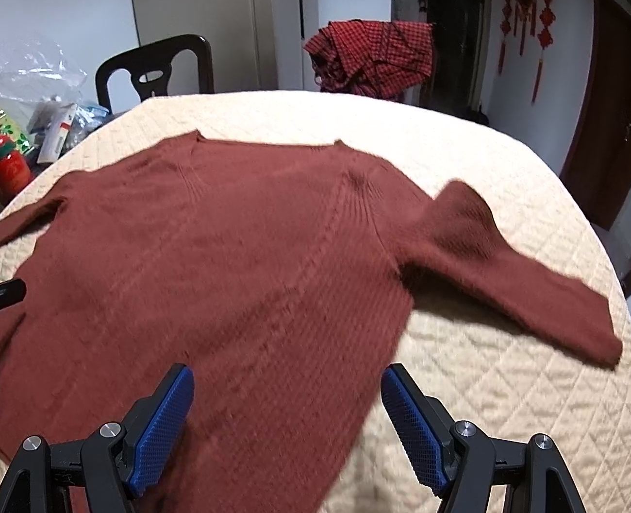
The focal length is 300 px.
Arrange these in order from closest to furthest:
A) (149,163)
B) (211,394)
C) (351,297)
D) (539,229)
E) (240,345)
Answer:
(211,394) → (240,345) → (351,297) → (539,229) → (149,163)

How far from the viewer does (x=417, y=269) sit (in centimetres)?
17.7

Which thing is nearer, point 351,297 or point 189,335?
point 189,335

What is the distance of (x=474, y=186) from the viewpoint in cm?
29.7

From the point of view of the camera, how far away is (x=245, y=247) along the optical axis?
201 millimetres

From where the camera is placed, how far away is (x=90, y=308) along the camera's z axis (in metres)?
0.154

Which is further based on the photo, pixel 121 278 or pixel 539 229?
pixel 539 229

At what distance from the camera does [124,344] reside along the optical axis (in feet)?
0.454

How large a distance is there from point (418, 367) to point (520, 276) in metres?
0.118

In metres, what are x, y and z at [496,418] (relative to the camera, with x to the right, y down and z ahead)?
(0.102, 0.083, 0.124)

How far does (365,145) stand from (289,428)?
0.326m

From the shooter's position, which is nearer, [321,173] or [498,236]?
[498,236]

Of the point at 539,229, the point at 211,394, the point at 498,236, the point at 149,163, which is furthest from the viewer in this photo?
the point at 149,163

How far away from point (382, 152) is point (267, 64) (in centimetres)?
89.1

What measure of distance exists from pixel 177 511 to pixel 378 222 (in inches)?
8.34

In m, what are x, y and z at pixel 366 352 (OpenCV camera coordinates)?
(0.027, 0.048, 0.147)

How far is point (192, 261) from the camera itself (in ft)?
0.623

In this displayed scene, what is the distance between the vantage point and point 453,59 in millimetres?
2561

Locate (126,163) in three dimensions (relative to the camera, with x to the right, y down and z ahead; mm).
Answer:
(-232, -124, 310)

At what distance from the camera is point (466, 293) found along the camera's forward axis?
185mm

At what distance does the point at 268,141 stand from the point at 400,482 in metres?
0.364

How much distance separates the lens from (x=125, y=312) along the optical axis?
15.3cm
